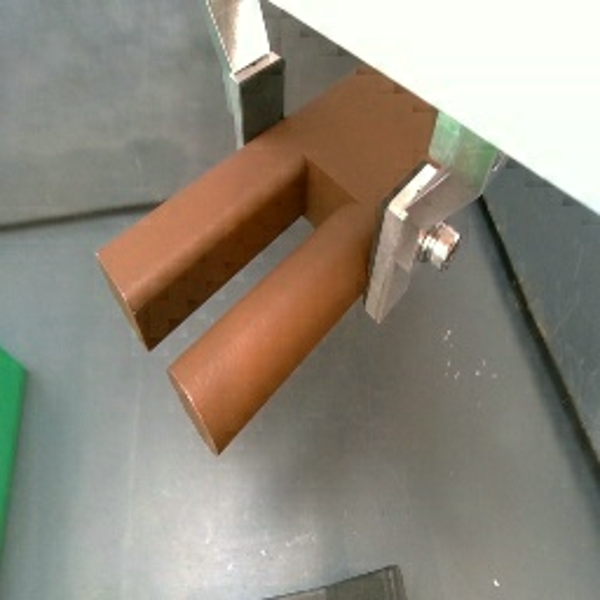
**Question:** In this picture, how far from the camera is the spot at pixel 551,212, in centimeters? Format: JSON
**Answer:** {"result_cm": 23.3}

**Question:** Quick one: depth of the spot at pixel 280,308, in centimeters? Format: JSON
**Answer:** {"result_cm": 12.0}

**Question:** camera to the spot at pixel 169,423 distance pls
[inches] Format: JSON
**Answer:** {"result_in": 8.5}

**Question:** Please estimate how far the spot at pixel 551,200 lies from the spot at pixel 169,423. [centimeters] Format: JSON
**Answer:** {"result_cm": 26.2}

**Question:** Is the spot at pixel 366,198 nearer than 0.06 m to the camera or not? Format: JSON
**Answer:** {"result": false}

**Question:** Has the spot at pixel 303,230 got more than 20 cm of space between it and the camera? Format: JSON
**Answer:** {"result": true}

